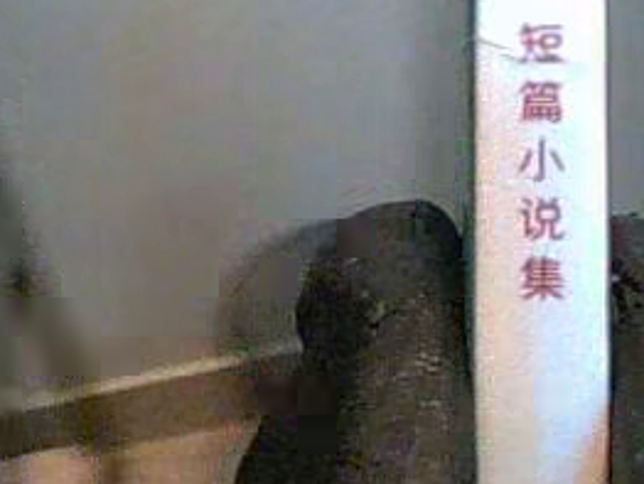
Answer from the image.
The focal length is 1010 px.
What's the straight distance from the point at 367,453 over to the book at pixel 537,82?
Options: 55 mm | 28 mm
28 mm
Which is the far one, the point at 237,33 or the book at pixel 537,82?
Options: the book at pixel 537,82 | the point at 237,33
the point at 237,33
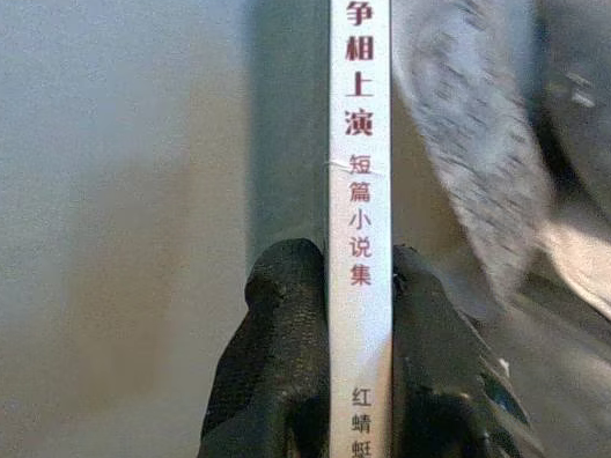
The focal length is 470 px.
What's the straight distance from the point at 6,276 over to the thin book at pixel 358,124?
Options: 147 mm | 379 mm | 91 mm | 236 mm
379 mm
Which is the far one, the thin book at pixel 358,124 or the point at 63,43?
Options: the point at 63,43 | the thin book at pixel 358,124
the point at 63,43
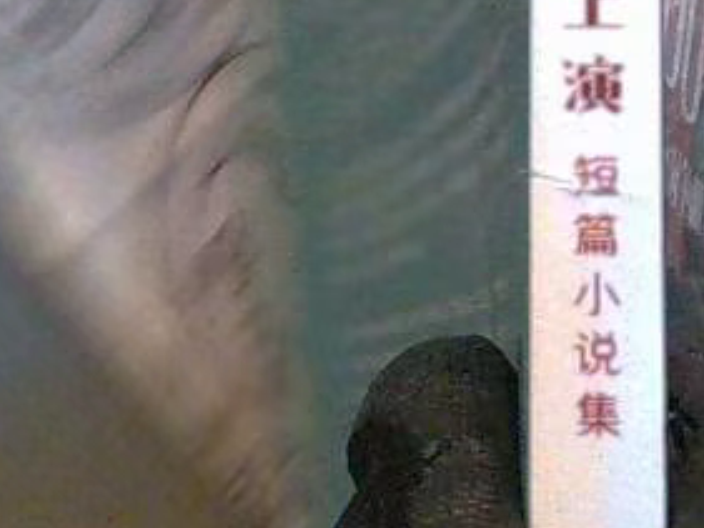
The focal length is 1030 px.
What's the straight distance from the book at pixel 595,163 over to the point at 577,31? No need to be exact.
9 mm.
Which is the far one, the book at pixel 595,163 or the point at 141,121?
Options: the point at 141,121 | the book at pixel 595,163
the point at 141,121
